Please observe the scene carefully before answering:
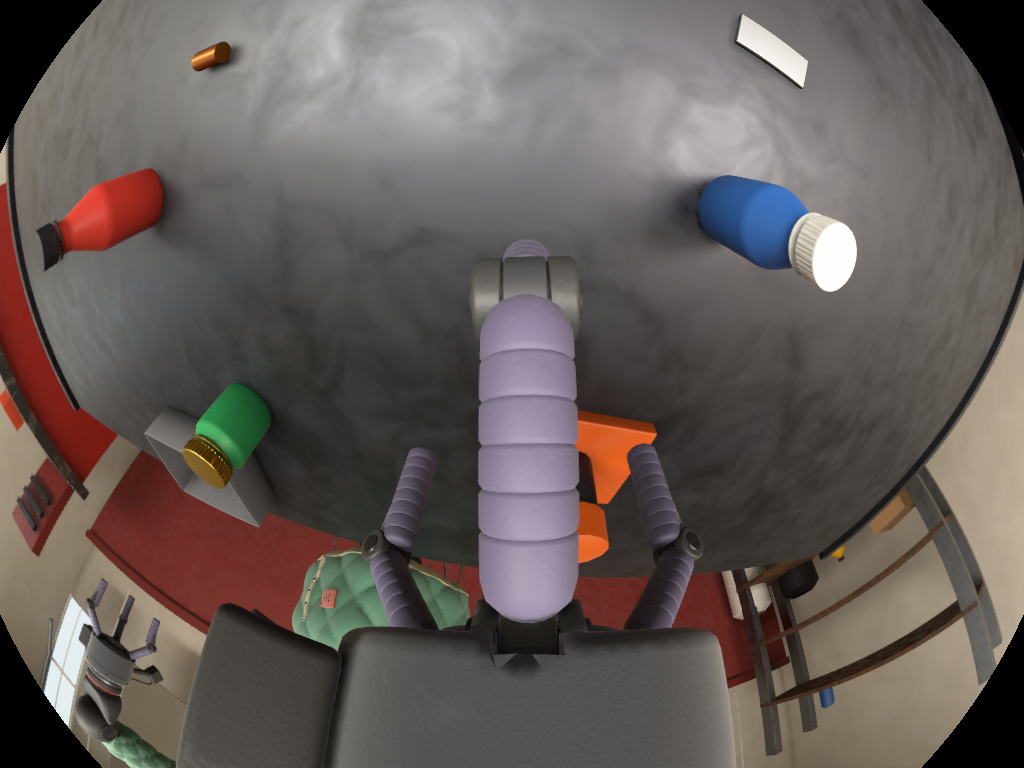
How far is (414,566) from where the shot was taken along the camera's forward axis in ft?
2.082

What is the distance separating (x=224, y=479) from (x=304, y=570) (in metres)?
2.146

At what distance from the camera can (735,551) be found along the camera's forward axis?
474 millimetres

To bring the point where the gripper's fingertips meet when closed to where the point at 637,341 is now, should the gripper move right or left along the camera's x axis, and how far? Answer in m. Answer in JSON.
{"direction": "right", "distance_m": 0.084}

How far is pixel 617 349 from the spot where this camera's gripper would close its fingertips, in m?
0.132

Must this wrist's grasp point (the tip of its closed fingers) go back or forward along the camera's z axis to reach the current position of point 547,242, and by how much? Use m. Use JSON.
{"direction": "forward", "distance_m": 0.063}

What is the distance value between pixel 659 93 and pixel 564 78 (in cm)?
5.6

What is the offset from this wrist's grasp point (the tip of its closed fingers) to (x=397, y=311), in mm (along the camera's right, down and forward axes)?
(-89, -60, 95)

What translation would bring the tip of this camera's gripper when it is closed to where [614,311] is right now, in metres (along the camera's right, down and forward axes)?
(0.063, -0.058, 0.089)

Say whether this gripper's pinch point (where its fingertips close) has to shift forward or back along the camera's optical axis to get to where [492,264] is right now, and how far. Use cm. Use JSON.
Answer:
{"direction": "back", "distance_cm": 8.4}

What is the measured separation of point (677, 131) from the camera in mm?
144

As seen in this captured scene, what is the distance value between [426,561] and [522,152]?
2.337 metres

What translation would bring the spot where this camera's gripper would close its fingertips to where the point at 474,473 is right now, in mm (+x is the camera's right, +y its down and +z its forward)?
(-45, 82, 200)

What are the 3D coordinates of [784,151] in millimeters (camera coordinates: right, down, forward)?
(183, -156, 135)

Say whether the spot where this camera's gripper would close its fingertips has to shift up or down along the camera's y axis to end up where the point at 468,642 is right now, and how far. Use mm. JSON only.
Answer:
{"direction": "down", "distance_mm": 24}

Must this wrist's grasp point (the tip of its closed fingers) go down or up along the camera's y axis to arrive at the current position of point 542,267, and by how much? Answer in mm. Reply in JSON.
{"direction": "up", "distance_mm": 25}

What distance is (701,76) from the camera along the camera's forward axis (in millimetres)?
118

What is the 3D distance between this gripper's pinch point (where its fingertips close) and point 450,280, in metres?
0.121

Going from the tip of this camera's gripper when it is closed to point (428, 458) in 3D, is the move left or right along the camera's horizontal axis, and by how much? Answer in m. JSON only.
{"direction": "left", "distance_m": 0.044}

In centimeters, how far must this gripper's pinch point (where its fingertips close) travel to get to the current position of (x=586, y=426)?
14.6
